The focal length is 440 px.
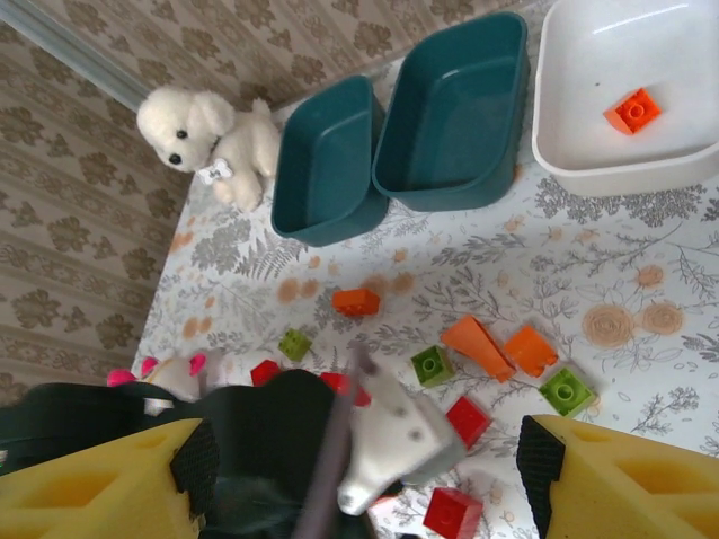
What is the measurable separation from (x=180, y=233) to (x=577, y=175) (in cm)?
73.3

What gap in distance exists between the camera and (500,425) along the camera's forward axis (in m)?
0.400

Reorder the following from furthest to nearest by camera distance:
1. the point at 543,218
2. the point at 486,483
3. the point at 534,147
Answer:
the point at 543,218 → the point at 534,147 → the point at 486,483

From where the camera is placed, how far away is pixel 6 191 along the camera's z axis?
71.8cm

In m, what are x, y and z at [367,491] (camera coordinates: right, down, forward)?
(0.005, 0.125, 0.248)

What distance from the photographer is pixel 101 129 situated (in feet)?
2.803

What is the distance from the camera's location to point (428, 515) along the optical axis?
36.6cm

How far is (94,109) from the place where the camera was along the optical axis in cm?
84.6

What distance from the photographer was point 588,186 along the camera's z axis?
40.3cm

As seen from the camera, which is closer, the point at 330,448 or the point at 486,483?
the point at 330,448

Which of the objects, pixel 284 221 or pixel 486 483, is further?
pixel 284 221

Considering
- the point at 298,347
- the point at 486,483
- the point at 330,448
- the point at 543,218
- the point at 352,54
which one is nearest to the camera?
the point at 330,448

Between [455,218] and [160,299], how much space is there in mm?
584

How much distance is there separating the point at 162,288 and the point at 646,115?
792 millimetres

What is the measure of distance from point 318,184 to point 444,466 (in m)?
0.497

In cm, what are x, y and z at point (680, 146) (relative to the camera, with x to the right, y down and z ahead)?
(29.8, -11.5, 40.1)

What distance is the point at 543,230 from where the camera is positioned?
1.472 feet

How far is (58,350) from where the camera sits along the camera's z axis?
75.6cm

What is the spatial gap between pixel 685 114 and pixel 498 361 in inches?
11.61

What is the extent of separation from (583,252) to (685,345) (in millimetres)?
116

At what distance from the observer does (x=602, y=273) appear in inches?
15.77

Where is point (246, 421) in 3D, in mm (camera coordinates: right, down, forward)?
(-43, 57, 166)

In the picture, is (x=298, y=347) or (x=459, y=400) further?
(x=298, y=347)
